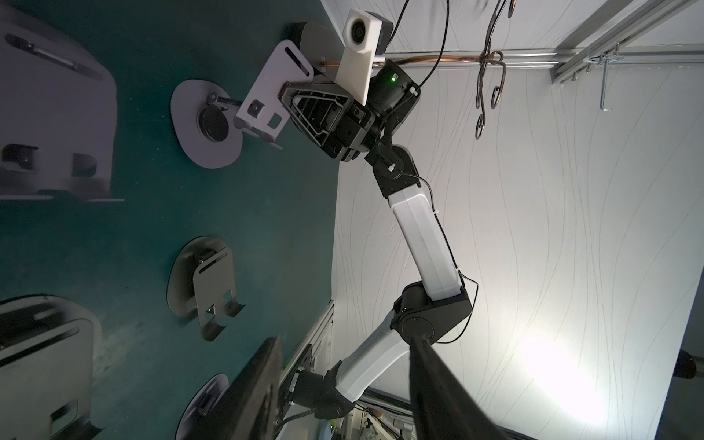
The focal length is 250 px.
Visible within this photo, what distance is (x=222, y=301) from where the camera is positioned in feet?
0.955

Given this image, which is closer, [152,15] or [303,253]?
[152,15]

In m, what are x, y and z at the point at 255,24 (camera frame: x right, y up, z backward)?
(-0.120, 0.227, -0.318)

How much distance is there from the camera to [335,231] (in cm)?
82.6

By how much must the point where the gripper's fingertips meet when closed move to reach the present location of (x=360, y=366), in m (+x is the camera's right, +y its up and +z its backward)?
(0.025, -0.242, -0.402)

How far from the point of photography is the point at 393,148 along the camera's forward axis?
14.04 inches

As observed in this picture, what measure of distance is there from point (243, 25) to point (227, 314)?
32.8cm

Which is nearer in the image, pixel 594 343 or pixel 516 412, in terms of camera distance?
pixel 594 343

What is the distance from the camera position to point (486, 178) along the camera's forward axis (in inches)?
27.39

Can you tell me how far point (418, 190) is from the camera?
0.352 m

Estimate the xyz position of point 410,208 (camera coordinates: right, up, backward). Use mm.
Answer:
(91, 6, -360)

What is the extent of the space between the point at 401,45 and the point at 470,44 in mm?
172

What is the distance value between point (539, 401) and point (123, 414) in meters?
0.981

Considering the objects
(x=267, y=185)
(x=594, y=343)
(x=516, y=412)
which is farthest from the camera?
(x=516, y=412)

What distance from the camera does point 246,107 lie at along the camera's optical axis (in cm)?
22.4

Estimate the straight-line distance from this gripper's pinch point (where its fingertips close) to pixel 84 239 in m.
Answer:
0.204

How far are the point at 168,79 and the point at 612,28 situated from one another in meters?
0.714

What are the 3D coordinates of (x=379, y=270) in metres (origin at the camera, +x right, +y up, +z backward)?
(0.102, -0.177, -0.804)

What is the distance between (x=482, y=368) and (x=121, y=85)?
0.977 meters

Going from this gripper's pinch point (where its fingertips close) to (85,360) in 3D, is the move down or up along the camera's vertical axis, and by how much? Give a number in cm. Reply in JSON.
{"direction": "down", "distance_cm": 4.5}

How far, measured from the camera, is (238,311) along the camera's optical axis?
30.4cm

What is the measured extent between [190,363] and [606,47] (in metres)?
0.835

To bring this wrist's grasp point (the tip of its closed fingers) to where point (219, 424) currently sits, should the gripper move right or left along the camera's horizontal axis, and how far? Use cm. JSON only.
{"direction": "left", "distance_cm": 2.8}

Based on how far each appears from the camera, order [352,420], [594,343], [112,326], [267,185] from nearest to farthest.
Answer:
[112,326] → [267,185] → [594,343] → [352,420]

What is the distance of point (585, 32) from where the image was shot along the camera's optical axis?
20.90 inches

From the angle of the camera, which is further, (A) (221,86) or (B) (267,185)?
(B) (267,185)

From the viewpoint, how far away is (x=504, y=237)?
2.297 feet
